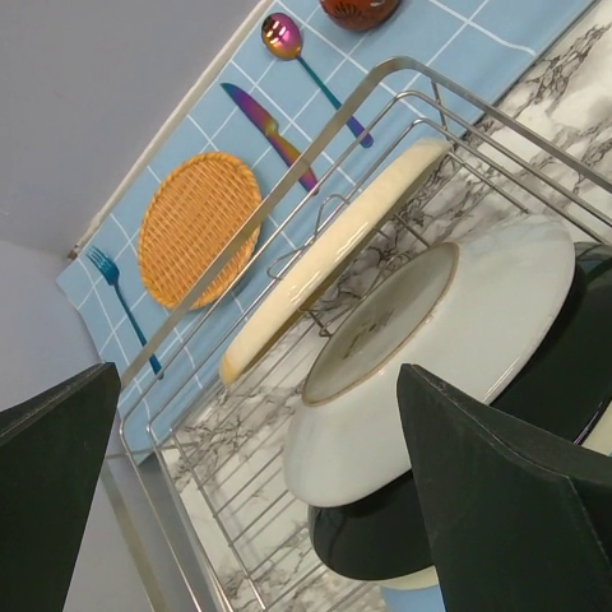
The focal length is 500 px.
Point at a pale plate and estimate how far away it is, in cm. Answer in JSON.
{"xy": [468, 311], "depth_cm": 22.7}
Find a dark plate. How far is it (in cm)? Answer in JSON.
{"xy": [371, 538], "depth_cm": 22.1}
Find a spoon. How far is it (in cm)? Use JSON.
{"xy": [281, 32], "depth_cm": 52.7}
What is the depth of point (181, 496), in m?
0.513
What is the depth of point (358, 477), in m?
0.224
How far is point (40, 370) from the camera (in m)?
0.558
